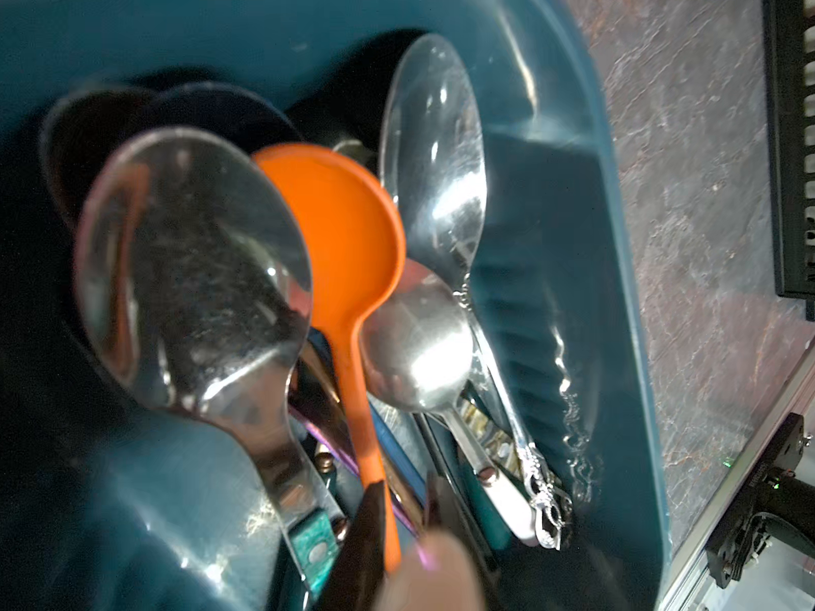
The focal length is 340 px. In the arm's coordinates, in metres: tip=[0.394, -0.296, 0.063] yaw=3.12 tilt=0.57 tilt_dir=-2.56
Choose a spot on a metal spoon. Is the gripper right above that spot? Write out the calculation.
Metal spoon: pixel (433, 158)
Where the gripper would land: (387, 470)
Error right in the image ≈ 0.010 m
Error up in the image ≈ 0.085 m
Image right, in the arm's axes = (cos(yaw), sin(yaw)) = (cos(3.12), sin(3.12)) = (-1.000, 0.022)
Image up, in the arm's axes = (-sin(yaw), cos(yaw)) = (-0.022, -1.000)
Move = error right × image right + error up × image up = 0.010 × (-1.000, 0.022) + 0.085 × (-0.022, -1.000) = (-0.012, -0.085) m
New position = tip + move = (0.394, -0.296) + (-0.012, -0.085) = (0.382, -0.381) m
Length of the move = √((-0.012)² + (-0.085)²) = 0.086 m
Lined up (within 0.02 m)? 0.086 ≥ 0.02, so no
